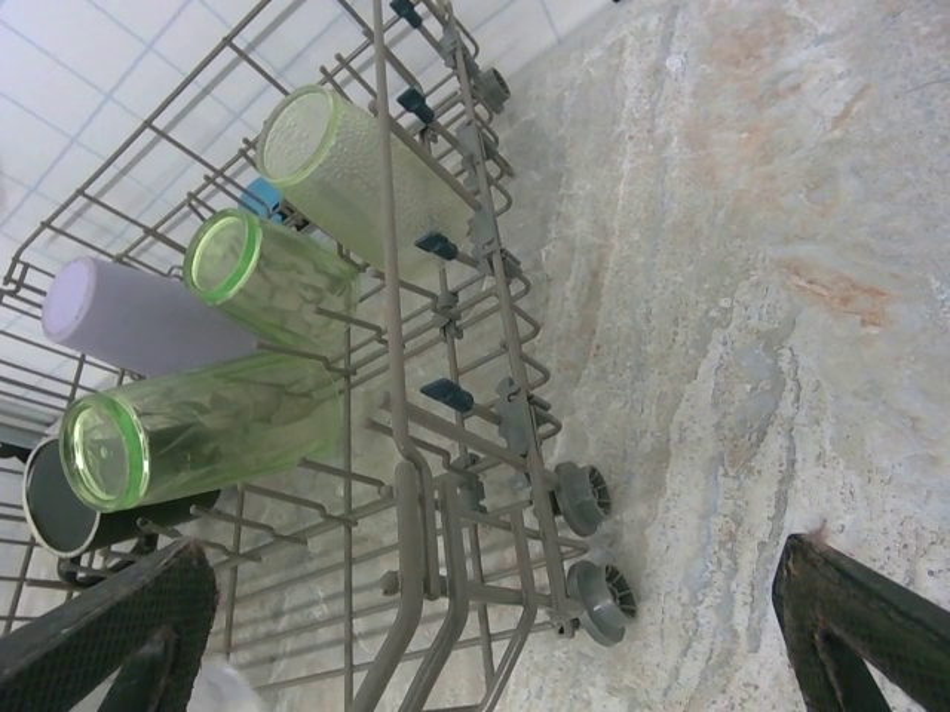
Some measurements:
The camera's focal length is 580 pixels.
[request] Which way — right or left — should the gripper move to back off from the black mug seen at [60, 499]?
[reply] Right.
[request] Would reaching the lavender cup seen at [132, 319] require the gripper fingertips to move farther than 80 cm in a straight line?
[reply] No.
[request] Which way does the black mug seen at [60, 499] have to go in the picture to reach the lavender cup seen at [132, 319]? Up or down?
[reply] Up.
